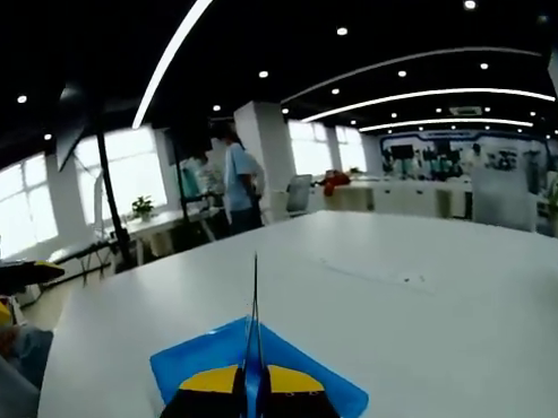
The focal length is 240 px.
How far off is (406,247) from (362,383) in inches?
17.16

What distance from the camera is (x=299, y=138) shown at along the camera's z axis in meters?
5.379

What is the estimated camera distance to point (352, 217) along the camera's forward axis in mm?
978

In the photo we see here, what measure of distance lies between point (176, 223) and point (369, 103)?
15.223 feet

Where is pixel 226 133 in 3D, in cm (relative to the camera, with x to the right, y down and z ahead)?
(-47.6, -73.6, 218.4)

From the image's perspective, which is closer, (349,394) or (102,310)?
(349,394)

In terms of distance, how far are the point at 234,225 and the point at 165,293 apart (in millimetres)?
1813

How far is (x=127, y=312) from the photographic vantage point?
367mm

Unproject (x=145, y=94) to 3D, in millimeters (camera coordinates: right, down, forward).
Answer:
(-1704, -1652, 2608)

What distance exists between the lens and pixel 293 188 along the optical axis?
2483 millimetres

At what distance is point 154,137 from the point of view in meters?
4.094

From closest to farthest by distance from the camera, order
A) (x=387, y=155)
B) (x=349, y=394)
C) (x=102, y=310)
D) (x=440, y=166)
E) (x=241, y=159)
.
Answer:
(x=349, y=394)
(x=102, y=310)
(x=241, y=159)
(x=440, y=166)
(x=387, y=155)

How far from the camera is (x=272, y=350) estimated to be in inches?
8.05

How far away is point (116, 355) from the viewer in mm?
235

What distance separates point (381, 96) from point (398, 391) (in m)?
5.404

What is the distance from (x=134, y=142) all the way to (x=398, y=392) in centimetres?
486.8

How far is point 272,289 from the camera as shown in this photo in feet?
1.377

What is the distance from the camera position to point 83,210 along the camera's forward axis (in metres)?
3.275

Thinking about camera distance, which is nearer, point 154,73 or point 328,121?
point 154,73

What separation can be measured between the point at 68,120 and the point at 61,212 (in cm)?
382.6

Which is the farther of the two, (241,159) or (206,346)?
(241,159)

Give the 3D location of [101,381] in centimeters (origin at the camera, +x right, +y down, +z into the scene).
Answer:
(-22.2, 20.9, 17.7)

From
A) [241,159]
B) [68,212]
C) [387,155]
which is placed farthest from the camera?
[387,155]
